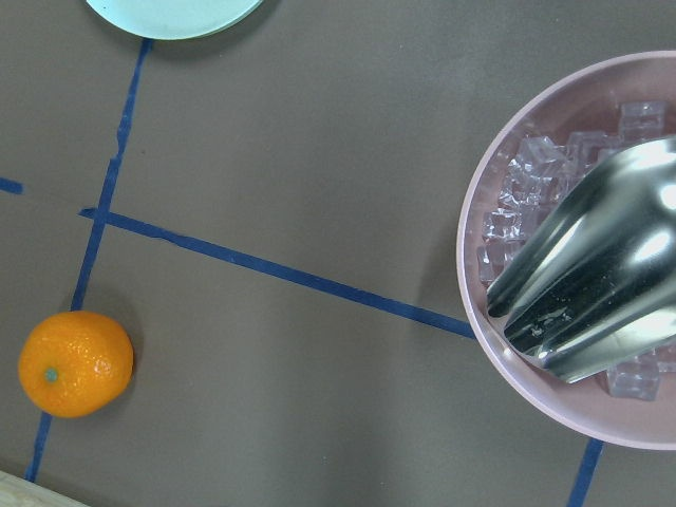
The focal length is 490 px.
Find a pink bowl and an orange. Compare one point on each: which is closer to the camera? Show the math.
Pink bowl: at (583, 102), depth ~ 28.2 cm
Orange: at (76, 361), depth ~ 34.3 cm
Depths: 28.2 < 34.3
Closer to the camera: pink bowl
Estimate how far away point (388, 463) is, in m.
0.36
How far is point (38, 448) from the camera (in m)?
0.40
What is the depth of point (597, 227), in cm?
26.0
